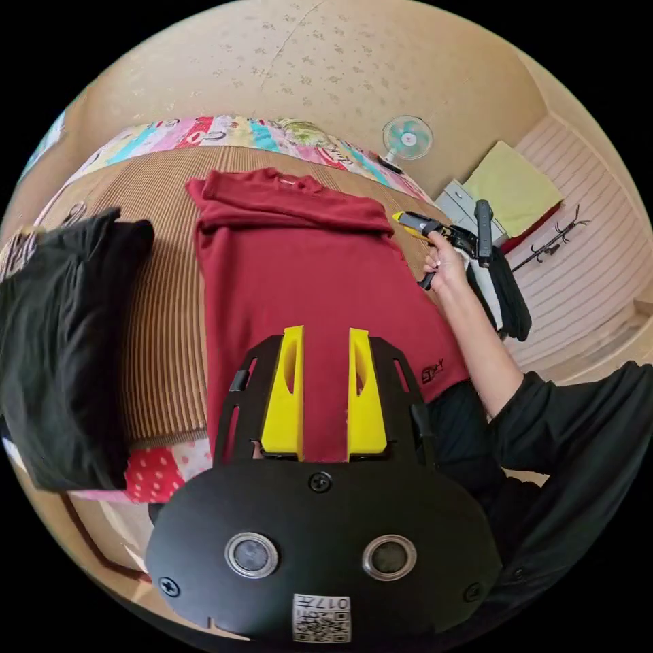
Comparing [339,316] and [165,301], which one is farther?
[339,316]

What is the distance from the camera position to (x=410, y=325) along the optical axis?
14.06 inches

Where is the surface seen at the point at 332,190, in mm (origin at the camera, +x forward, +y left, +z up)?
(503, -14, 435)

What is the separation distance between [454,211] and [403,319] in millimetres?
2212

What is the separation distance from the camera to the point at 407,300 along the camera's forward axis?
384 millimetres

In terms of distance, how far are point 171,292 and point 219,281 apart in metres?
0.073

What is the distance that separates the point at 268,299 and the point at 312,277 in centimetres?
8.9

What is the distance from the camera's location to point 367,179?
2.404 feet

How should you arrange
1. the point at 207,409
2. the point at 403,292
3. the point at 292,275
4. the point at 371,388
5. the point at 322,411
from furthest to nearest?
1. the point at 403,292
2. the point at 292,275
3. the point at 322,411
4. the point at 207,409
5. the point at 371,388

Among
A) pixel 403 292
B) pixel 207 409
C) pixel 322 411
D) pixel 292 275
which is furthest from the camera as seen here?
pixel 403 292

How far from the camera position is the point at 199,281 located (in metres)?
0.233

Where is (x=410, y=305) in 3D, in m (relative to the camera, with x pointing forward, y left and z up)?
(0.384, -0.173, 0.056)

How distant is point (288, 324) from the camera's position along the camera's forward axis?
259mm

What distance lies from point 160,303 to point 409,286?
46.5cm

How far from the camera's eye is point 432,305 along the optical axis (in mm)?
414

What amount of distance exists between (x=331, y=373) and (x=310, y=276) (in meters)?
0.161

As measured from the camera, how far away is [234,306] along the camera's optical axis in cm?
23.4

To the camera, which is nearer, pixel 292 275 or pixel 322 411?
pixel 322 411

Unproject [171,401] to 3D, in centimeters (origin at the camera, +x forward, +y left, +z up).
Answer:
(16.3, 17.4, -7.8)

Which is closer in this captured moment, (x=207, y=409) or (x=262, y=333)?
(x=207, y=409)

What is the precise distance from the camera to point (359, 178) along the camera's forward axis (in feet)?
2.290

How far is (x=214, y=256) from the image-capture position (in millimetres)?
241

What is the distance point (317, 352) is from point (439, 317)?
0.314 m
